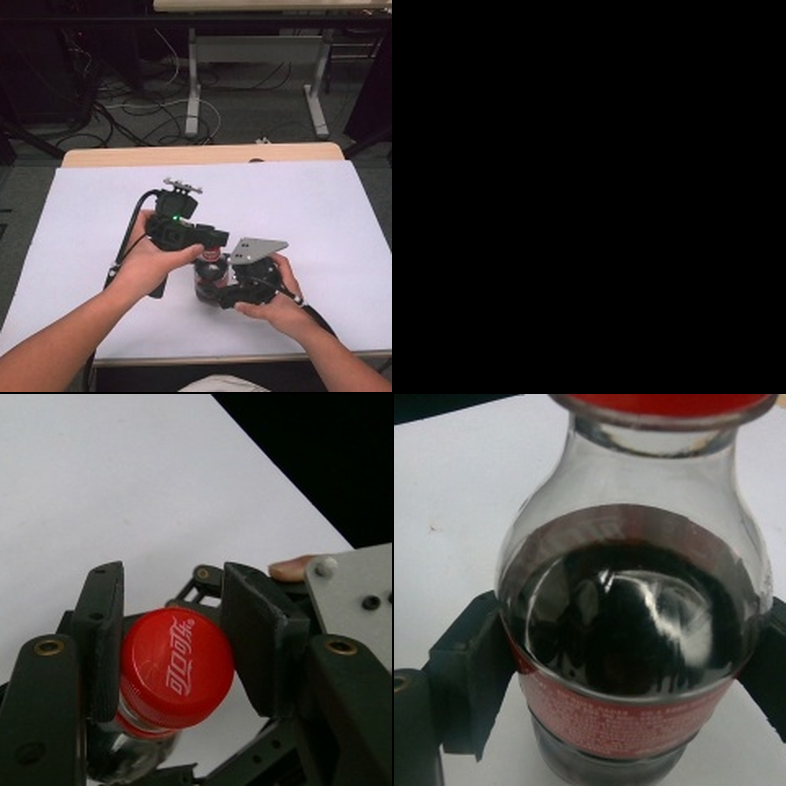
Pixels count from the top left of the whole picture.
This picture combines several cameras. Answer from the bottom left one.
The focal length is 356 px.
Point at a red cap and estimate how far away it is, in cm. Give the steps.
Pixel: (177, 667)
Endpoints: (177, 608), (177, 727)
Apparent span = 727 - 608 = 119 px
Actual span ~ 3.0 cm
Distance from the camera = focal length * actual span / apparent span = 356 * 3.0 / 119 = 9.0 cm
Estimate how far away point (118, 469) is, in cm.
37.2
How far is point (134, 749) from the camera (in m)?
0.137
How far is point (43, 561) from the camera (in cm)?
30.4
